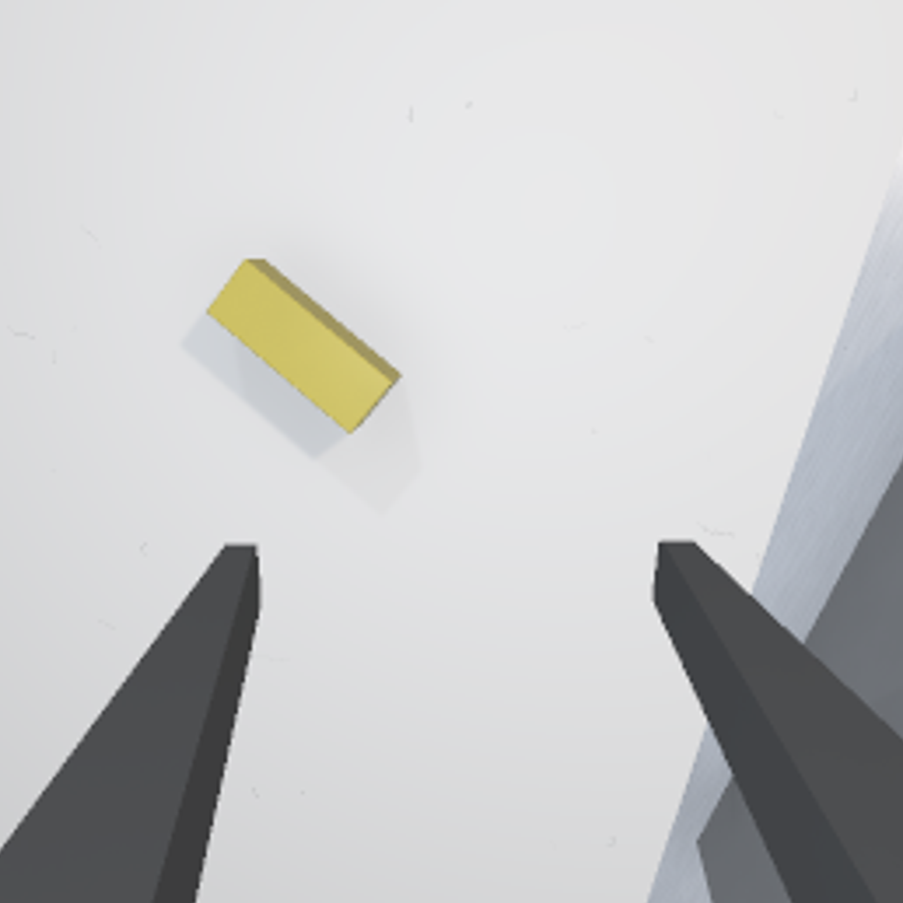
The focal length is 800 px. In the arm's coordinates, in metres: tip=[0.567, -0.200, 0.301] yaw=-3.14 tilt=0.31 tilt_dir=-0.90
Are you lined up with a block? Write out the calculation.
Block: at (302, 344)
Going straight down, the gripper lands at: (513, 379)
Error right in the picture ≈ -0.083 m
Error up in the picture ≈ 0.016 m
Picture right, in the arm's axes = (cos(yaw), sin(yaw)) = (cos(-3.14), sin(-3.14)) = (-1.000, -0.002)
Picture up, in the arm's axes = (-sin(yaw), cos(yaw)) = (0.002, -1.000)
Move = error right · picture right + error up · picture up = -0.083 · (-1.000, -0.002) + 0.016 · (0.002, -1.000) = (0.083, -0.016) m
Goal = tip + move = (0.567, -0.200) + (0.083, -0.016) = (0.650, -0.216) m
Distance to move = √(0.083² + (-0.016)²) = 0.085 m
Lined up (within 0.02 m)? 0.085 ≥ 0.02, so no
